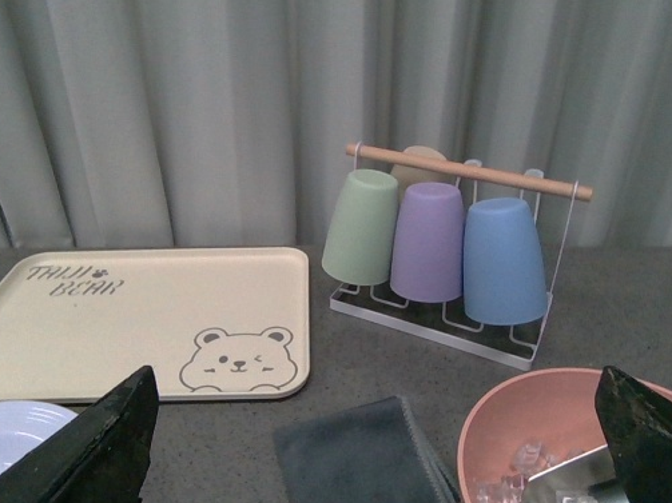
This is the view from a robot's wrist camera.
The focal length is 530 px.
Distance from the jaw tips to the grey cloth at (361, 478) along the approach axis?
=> approx. 20.1 centimetres
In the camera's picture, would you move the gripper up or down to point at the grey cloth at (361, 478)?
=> down
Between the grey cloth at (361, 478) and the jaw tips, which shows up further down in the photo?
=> the grey cloth at (361, 478)
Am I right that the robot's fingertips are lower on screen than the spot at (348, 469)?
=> no
